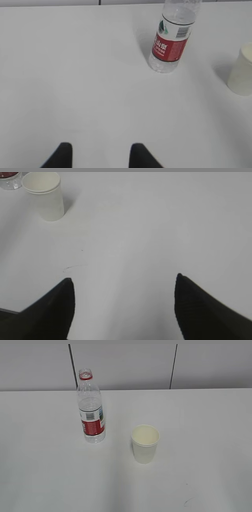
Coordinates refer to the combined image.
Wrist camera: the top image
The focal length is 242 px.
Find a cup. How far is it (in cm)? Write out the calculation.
Location: (243, 70)
Endpoints: (241, 47), (241, 95)
Size in pixels = 95 - 47 = 48 px
Actual size ≈ 9.3 cm
Distance = focal length × actual size / size in pixels = 242 × 9.3 / 48 = 46.9 cm
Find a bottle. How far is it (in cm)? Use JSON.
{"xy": [173, 34], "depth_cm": 44.2}
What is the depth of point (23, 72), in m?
0.494
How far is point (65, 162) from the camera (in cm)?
9.8
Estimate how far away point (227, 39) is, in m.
0.607
